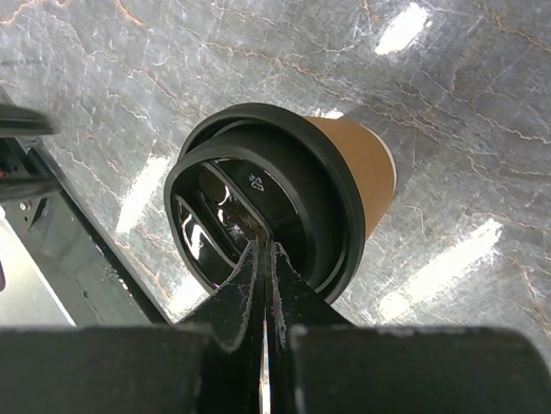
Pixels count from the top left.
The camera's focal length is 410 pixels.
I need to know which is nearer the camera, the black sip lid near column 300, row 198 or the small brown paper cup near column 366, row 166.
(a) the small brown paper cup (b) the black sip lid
(b)
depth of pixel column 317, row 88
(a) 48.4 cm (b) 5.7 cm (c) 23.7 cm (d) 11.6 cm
(c)
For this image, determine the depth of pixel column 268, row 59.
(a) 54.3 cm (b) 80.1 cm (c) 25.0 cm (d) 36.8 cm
(c)
